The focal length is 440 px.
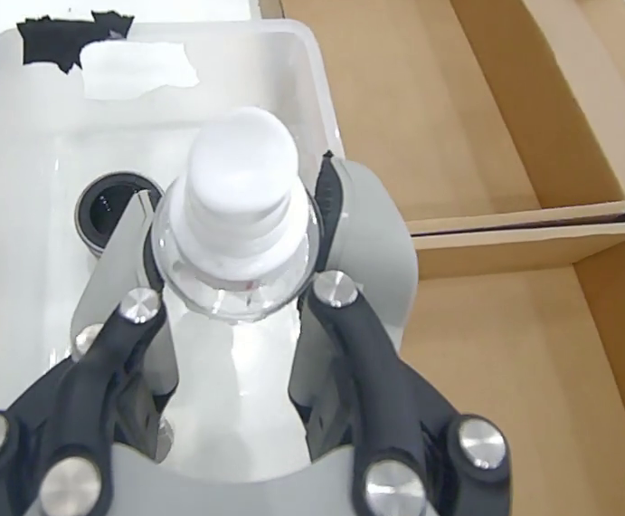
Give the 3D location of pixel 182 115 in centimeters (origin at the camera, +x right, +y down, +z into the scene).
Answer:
(-10.3, -11.0, 31.6)

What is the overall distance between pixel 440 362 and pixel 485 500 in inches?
10.09

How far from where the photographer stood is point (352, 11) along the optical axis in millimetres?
401

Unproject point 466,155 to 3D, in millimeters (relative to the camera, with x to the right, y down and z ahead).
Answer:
(129, -88, 377)

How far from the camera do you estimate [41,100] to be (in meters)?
0.268

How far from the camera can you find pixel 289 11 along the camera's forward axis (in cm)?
38.3

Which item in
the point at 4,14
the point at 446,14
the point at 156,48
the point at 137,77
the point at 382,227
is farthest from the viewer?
the point at 446,14

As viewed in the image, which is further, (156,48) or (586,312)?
(586,312)

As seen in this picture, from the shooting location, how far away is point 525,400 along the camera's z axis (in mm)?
325

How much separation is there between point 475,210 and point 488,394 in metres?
0.136

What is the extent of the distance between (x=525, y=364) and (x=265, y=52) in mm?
283

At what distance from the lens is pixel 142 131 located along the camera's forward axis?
0.317 metres

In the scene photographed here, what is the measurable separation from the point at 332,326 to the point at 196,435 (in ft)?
0.734

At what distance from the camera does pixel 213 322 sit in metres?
0.294

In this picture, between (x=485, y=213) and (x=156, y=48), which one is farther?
(x=485, y=213)

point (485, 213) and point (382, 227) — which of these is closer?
point (382, 227)

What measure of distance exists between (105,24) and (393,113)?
244mm

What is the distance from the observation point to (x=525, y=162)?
15.17 inches

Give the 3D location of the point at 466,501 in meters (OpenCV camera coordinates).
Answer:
(0.022, 0.036, 0.071)

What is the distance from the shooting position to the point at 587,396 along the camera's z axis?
33.6 centimetres

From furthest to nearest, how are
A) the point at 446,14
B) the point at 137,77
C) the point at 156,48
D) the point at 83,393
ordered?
the point at 446,14
the point at 137,77
the point at 156,48
the point at 83,393

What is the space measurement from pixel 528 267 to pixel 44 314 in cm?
34.5

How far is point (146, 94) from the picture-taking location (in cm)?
28.5
